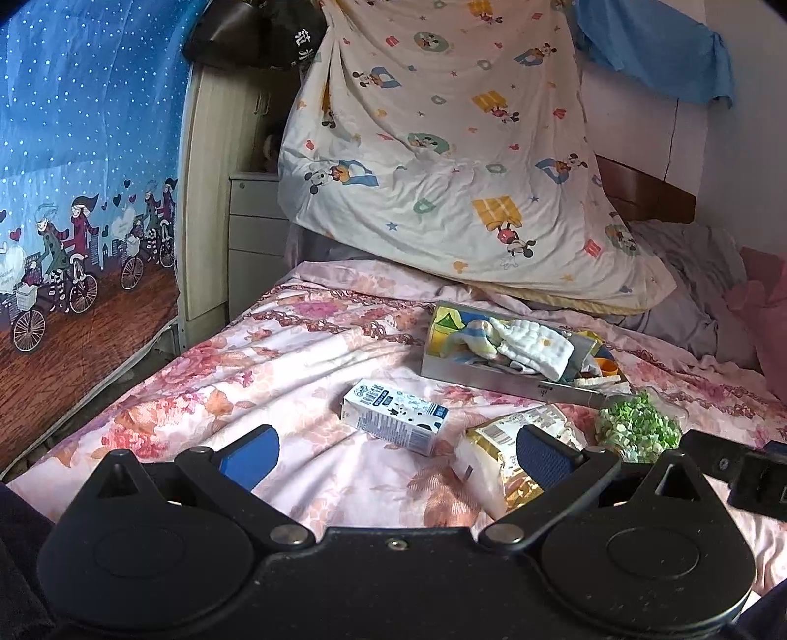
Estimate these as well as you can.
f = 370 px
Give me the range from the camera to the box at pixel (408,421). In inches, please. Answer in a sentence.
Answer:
The z-distance from the camera to the box at pixel (408,421) is 15.6 inches.
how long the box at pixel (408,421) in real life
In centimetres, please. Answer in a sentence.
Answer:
In real life, the box at pixel (408,421) is about 11.4 centimetres long.
